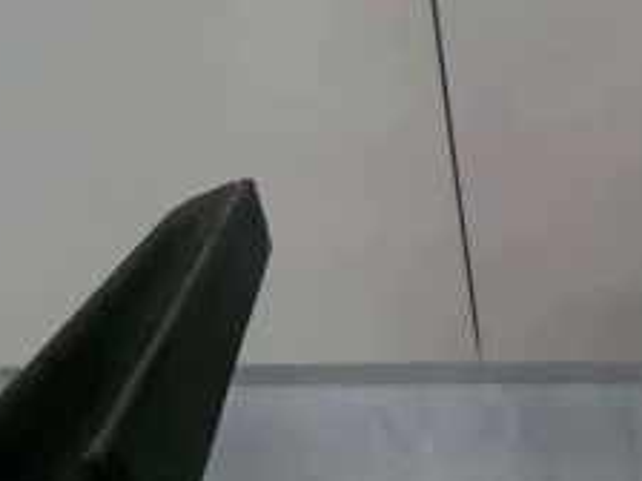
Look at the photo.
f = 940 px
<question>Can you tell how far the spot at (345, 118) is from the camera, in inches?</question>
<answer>21 in.</answer>
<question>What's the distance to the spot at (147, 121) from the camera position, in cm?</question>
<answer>Maybe 56 cm.</answer>
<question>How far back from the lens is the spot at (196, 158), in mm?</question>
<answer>Maybe 580 mm.</answer>
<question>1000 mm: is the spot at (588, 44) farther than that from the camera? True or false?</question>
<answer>false</answer>
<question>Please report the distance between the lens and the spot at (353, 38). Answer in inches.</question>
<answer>I'd say 19 in.</answer>
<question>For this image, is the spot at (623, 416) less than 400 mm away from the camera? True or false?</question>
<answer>false</answer>
